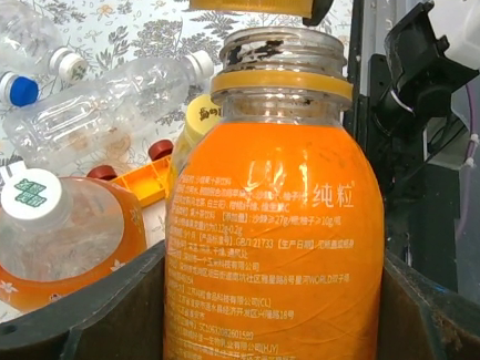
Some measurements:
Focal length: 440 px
(1) Assuming the lens faces south, is the white cap at (34, 198) east or west of the orange bottle at (276, 232)?
(A) west
(B) east
Solution: B
(2) Which way would a fan aimed from the white cap at (34, 198) at the orange bottle at (276, 232) push the air, right or left as seen by the camera?
(A) left
(B) right
Solution: B
(3) If they were matching objects, which would take up fewer pixels in this wrist-camera shot, the white cap at (34, 198) or the orange bottle at (276, 232)?
(A) the orange bottle
(B) the white cap
Solution: B
